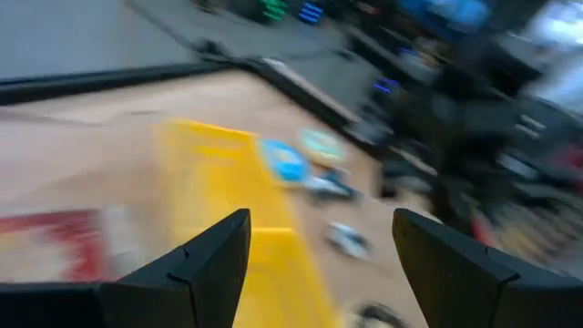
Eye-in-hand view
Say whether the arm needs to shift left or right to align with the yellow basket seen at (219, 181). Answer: left
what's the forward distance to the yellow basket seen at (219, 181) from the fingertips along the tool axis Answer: I'd say 24.2 centimeters.
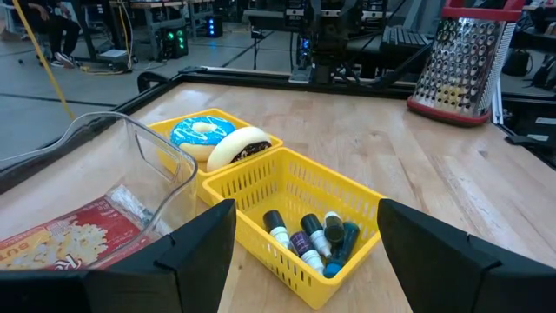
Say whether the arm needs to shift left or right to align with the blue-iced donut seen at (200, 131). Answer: left
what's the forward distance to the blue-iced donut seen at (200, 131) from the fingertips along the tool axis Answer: I'd say 24.7 centimeters.
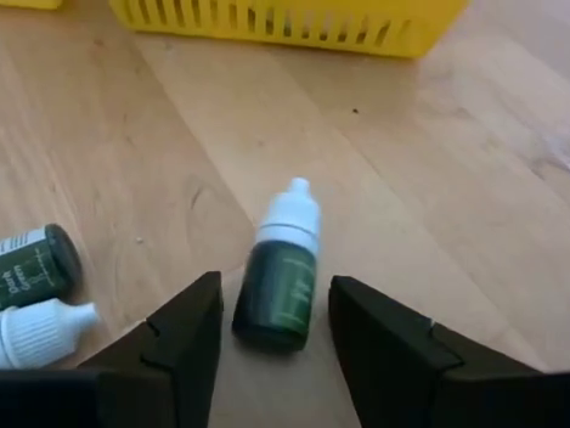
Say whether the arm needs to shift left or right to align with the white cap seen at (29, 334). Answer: left
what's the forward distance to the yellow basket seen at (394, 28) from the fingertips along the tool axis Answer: I'd say 6.0 centimeters.
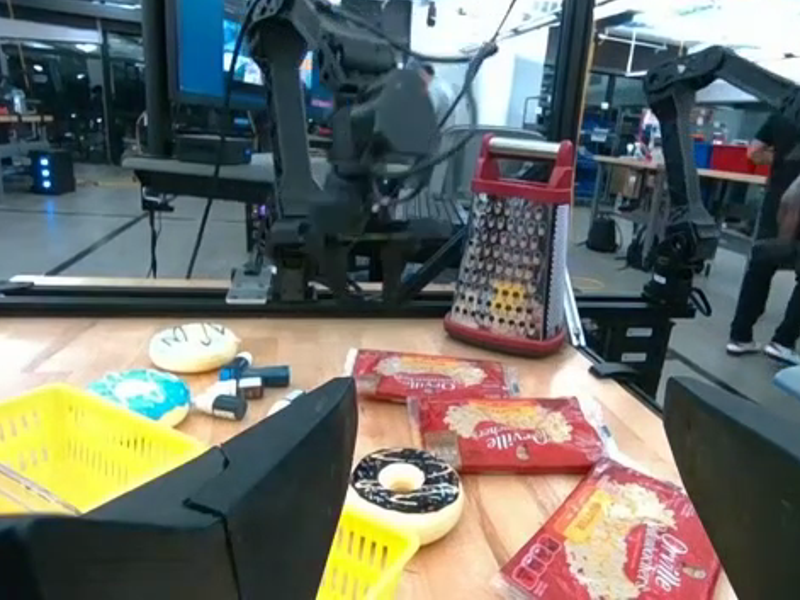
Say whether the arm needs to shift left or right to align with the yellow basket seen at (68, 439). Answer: left
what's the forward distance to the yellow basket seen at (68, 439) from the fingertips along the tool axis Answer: I'd say 22.8 centimeters.
